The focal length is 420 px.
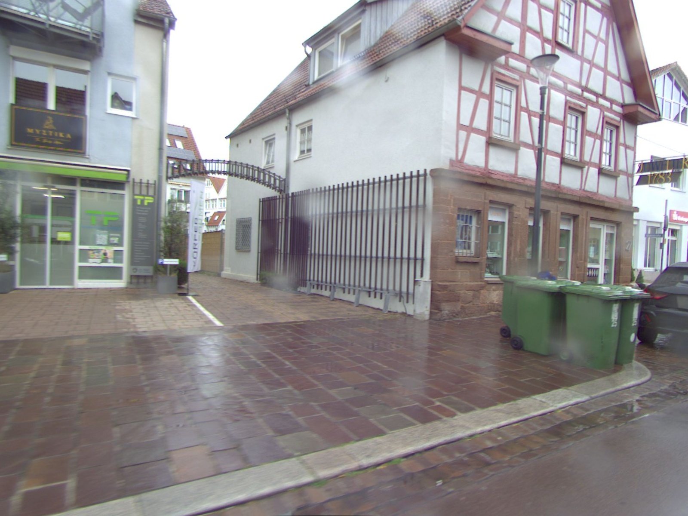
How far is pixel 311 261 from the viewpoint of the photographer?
40.2ft

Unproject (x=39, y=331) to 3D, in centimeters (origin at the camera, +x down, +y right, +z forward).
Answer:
(108, -464, 626)

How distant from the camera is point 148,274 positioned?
38.8 feet

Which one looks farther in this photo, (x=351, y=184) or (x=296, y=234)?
(x=296, y=234)

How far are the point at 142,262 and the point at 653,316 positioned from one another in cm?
1169

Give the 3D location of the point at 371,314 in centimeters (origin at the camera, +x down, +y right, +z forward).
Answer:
(132, 66, 1038)

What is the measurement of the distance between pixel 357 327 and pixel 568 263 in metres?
6.30

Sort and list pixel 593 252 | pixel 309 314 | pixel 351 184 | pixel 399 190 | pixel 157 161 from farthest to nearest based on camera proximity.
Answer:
pixel 593 252, pixel 157 161, pixel 351 184, pixel 399 190, pixel 309 314

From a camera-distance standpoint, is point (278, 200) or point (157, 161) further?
point (278, 200)

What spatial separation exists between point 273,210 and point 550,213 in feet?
27.1

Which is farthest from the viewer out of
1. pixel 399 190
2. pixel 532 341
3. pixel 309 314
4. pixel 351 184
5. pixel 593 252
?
pixel 593 252

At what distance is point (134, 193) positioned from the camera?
1142cm

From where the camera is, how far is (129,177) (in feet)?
37.7

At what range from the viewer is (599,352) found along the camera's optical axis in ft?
19.5

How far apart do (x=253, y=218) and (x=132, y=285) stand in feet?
17.2

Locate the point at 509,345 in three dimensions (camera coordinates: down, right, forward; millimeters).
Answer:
(1332, 2622, 6830)

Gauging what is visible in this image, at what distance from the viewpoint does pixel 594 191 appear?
501 inches

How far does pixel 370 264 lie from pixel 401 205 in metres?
1.76

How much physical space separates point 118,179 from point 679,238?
30099mm

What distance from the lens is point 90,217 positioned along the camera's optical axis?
11.2 metres

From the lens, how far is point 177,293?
39.1ft

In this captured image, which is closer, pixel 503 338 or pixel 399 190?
pixel 503 338

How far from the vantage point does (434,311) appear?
902 centimetres
